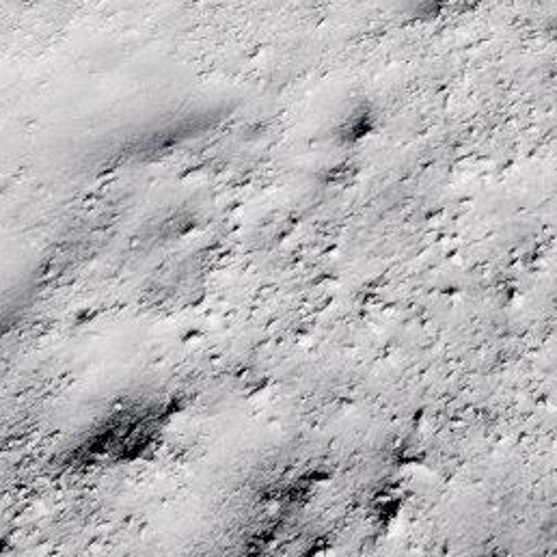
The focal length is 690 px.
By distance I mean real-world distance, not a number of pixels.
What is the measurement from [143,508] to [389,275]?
1774 millimetres

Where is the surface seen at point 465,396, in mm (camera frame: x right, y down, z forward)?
(1003, 590, 3820)

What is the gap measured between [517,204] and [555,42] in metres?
1.47

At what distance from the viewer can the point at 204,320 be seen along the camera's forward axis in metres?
4.34

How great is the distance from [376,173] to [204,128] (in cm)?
132

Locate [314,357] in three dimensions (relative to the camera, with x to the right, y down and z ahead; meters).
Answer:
(0.22, 0.41, 4.11)

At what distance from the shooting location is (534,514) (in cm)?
350

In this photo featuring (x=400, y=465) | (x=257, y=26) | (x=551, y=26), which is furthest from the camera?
(x=257, y=26)

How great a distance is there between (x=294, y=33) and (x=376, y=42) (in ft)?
2.19

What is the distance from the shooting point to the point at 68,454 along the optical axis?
13.7 ft

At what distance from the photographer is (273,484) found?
385 centimetres

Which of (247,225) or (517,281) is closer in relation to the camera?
(517,281)

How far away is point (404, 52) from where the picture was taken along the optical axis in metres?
4.92

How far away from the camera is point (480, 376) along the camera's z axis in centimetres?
385

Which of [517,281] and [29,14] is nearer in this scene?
[517,281]

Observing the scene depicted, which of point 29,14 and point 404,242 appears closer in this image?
point 404,242

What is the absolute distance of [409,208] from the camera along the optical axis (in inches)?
172

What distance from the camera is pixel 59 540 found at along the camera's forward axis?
3966 millimetres

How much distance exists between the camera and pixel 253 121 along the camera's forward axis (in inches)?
192

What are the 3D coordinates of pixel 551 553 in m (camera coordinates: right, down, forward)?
(1.26, 1.21, 3.42)

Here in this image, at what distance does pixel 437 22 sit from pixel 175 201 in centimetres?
241

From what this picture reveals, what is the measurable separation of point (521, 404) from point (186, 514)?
1780 millimetres

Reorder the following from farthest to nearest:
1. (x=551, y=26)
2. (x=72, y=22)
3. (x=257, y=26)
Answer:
(x=72, y=22) > (x=257, y=26) > (x=551, y=26)
